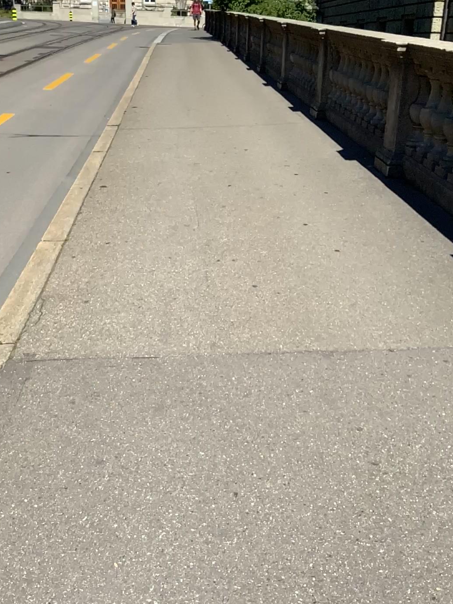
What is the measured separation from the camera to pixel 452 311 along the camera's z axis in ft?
10.8

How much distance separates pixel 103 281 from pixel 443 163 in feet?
8.84

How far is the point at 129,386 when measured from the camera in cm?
265

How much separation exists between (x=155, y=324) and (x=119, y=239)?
1125 mm

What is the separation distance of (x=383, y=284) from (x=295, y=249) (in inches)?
25.4

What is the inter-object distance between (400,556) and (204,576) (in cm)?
52

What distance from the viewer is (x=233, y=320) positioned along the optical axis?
10.5ft

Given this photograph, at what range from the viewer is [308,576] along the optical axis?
1.79m

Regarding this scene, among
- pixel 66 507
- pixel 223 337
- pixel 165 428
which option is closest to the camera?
pixel 66 507

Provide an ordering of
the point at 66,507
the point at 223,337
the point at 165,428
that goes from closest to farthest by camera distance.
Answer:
the point at 66,507 < the point at 165,428 < the point at 223,337

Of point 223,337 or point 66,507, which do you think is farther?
point 223,337

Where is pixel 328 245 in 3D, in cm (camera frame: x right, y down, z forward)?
(60, -33, 409)

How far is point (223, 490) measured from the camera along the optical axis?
2.10 meters

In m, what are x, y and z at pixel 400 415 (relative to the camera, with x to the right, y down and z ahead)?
(0.61, 0.40, 2.48)

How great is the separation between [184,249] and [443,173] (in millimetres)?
2055

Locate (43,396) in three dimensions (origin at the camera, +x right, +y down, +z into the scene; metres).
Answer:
(-0.68, 0.35, 2.58)

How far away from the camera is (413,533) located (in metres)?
1.93

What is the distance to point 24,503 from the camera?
203 cm

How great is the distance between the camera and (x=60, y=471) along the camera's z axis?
7.13ft

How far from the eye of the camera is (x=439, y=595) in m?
1.73

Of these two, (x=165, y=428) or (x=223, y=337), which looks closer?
(x=165, y=428)

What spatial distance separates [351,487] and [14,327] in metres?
1.71
